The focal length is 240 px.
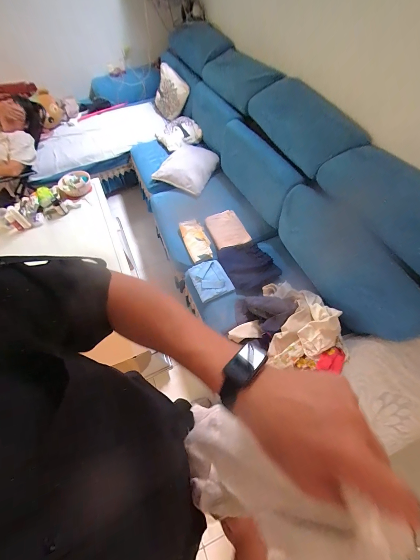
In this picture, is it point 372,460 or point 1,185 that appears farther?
point 1,185

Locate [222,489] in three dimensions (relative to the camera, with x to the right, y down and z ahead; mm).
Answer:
(17, 278, 317)

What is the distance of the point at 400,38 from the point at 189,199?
5.116 feet

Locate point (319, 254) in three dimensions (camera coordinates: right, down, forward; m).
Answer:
(0.603, -0.142, 1.319)

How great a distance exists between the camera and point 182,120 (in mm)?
2088

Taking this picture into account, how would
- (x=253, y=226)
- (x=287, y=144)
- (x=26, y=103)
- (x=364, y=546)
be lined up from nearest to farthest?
(x=364, y=546) < (x=287, y=144) < (x=253, y=226) < (x=26, y=103)

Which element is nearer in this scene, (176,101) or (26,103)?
(26,103)

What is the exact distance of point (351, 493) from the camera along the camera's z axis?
5.98 inches

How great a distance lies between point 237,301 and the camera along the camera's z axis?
3.909 feet

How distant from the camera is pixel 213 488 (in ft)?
1.074

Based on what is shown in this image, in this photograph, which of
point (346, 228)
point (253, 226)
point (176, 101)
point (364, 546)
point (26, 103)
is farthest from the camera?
point (176, 101)

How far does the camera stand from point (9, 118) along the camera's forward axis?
5.602 ft

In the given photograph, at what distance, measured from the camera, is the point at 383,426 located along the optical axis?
0.770 metres

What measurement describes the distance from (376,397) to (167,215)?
164.9 centimetres

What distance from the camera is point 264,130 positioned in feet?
4.944

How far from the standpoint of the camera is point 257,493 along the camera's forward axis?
266 mm

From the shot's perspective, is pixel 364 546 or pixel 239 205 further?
pixel 239 205

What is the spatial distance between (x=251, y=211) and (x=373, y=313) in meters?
0.922

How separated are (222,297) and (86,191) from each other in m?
1.223

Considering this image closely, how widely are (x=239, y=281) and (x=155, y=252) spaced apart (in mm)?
1021

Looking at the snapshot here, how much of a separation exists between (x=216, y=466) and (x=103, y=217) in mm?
1770

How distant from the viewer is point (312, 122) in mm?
1248

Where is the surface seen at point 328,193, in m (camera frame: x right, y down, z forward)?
(0.611, -0.443, 1.229)
